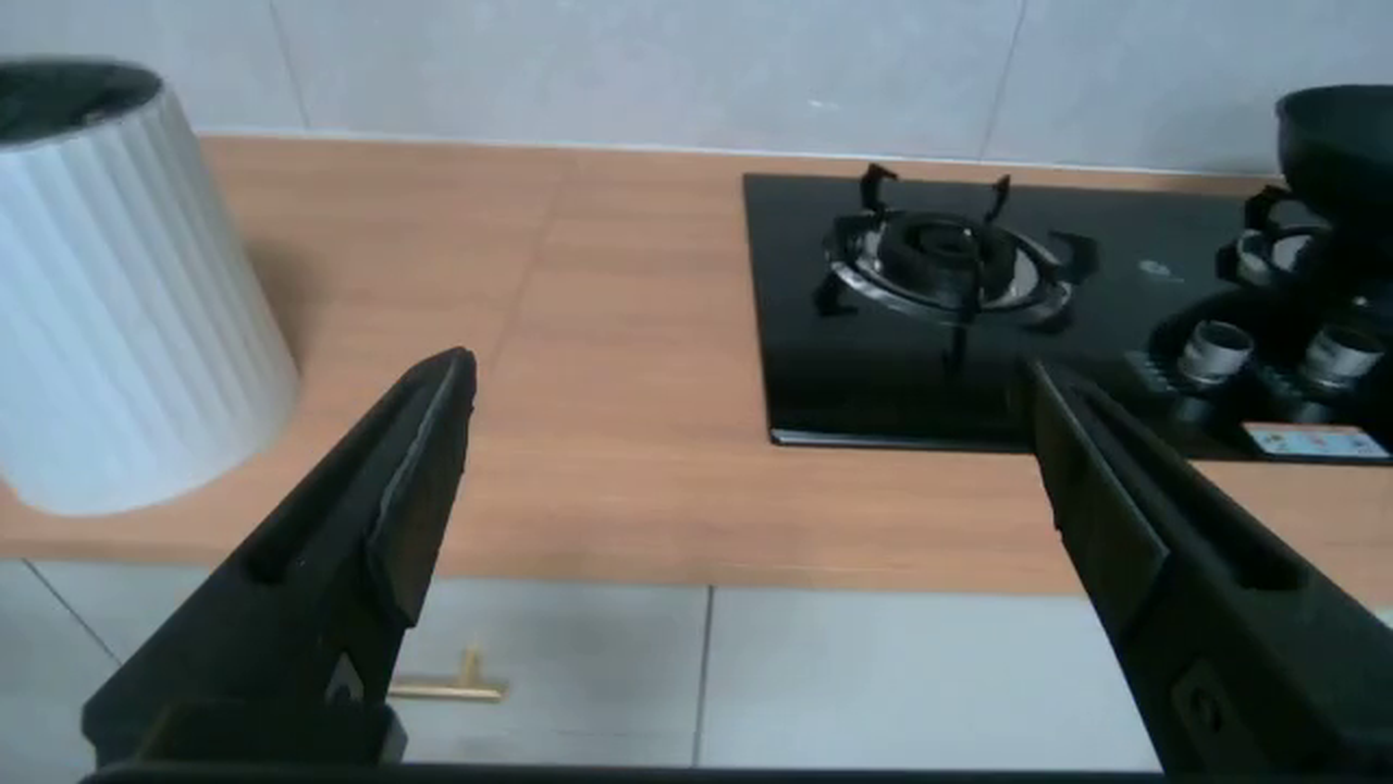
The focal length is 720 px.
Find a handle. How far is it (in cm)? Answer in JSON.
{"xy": [466, 689], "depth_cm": 47.6}
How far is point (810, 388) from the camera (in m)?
0.499
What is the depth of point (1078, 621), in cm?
43.7
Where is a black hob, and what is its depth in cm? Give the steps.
Pixel: (930, 282)
Endpoints: (758, 304), (1328, 322)
Span in the image = sqrt((1328 - 758)^2 + (322 - 304)^2) = 570 px
Real span ≈ 48.4 cm
Distance from the camera = focal length * real span / span in the image = 720 * 48.4 / 570 = 61.1 cm
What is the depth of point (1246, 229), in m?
0.721
